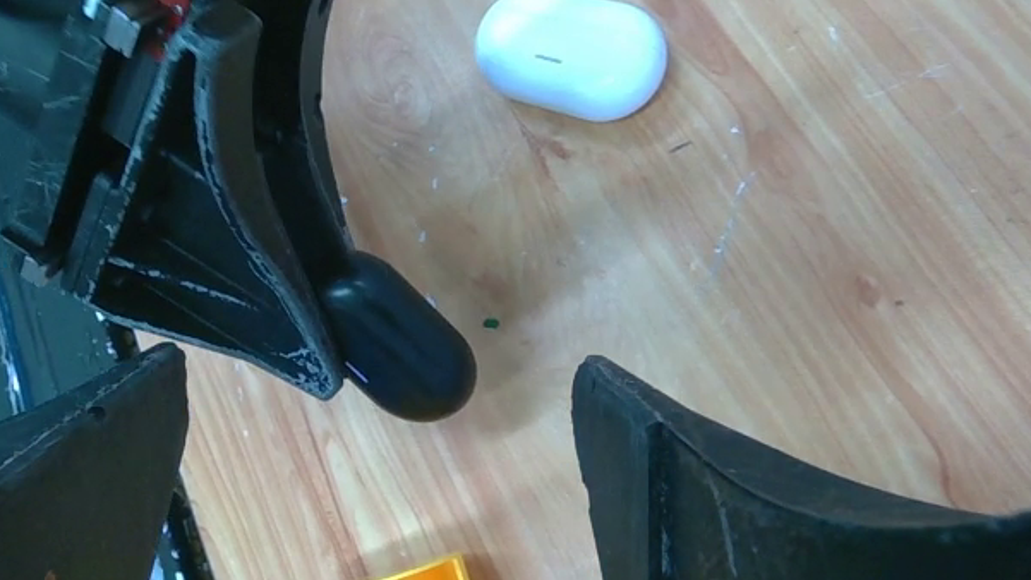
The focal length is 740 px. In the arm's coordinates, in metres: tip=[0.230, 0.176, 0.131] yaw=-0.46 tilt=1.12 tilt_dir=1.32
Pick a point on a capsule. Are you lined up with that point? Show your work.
Capsule: pixel (400, 354)
Going straight down, the gripper lands at: (532, 389)
Offset right in the image ~ -0.027 m
Offset up in the image ~ 0.009 m
Image right, in the arm's axes = (cos(yaw), sin(yaw)) = (cos(-0.46), sin(-0.46)) = (0.896, -0.444)
Image up, in the arm's axes = (-sin(yaw), cos(yaw)) = (0.444, 0.896)
Move = offset right * image right + offset up * image up = -0.027 * (0.896, -0.444) + 0.009 * (0.444, 0.896) = (-0.020, 0.020) m
New position = tip + move = (0.230, 0.176) + (-0.020, 0.020) = (0.210, 0.196) m
Distance to move = sqrt((-0.020)**2 + 0.020**2) = 0.028 m
Lined up (within 0.02 m)? 0.028 >= 0.02, so no
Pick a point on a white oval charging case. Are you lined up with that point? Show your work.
White oval charging case: pixel (573, 48)
Going straight down, the gripper lands at: (532, 389)
Offset right in the image ~ 0.025 m
Offset up in the image ~ 0.109 m
Image right, in the arm's axes = (cos(yaw), sin(yaw)) = (cos(-0.46), sin(-0.46)) = (0.896, -0.444)
Image up, in the arm's axes = (-sin(yaw), cos(yaw)) = (0.444, 0.896)
Move = offset right * image right + offset up * image up = 0.025 * (0.896, -0.444) + 0.109 * (0.444, 0.896) = (0.071, 0.087) m
New position = tip + move = (0.230, 0.176) + (0.071, 0.087) = (0.301, 0.263) m
Distance to move = sqrt(0.071**2 + 0.087**2) = 0.112 m
Lined up (within 0.02 m)? 0.112 >= 0.02, so no
